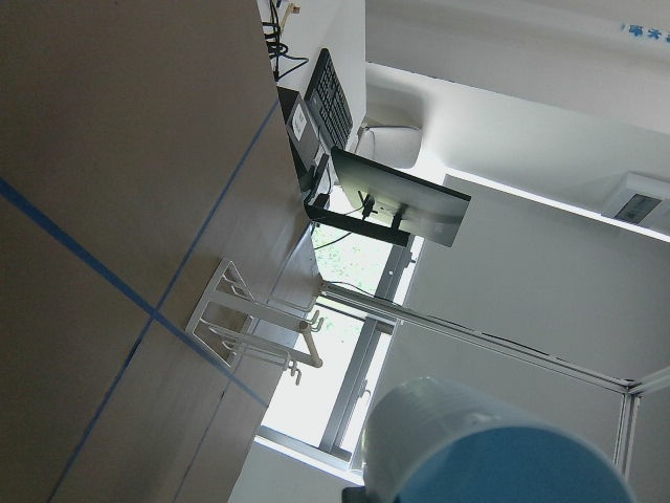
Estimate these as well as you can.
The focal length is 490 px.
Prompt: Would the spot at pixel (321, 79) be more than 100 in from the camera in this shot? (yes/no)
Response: No.

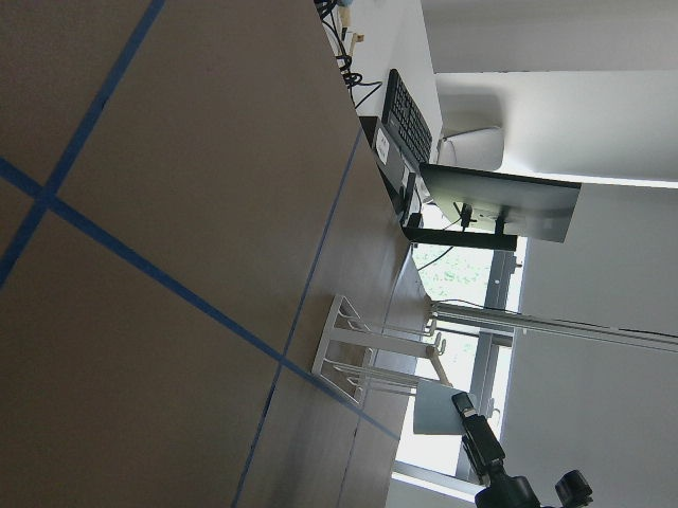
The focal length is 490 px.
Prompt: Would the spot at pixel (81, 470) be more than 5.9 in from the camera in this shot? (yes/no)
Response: Yes.

